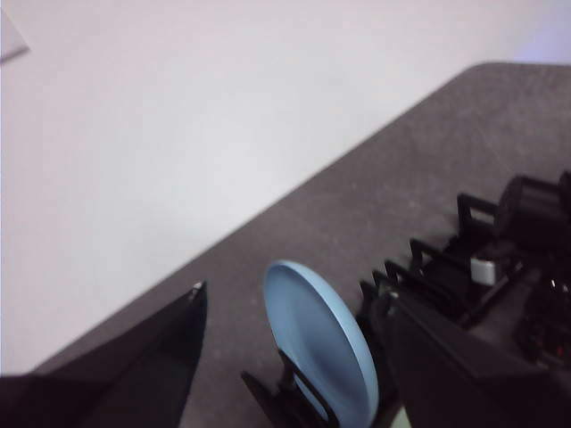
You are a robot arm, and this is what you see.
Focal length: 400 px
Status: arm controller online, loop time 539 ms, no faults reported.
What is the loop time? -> 539 ms
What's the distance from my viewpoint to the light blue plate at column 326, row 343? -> about 18.4 in
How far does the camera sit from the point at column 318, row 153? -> about 36.2 in
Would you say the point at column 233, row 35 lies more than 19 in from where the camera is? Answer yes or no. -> yes
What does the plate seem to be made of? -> Plastic or ceramic
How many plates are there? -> Just one
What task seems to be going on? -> The robot seems to be placing a dish in a rack or taking it out.
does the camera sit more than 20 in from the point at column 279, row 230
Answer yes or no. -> yes
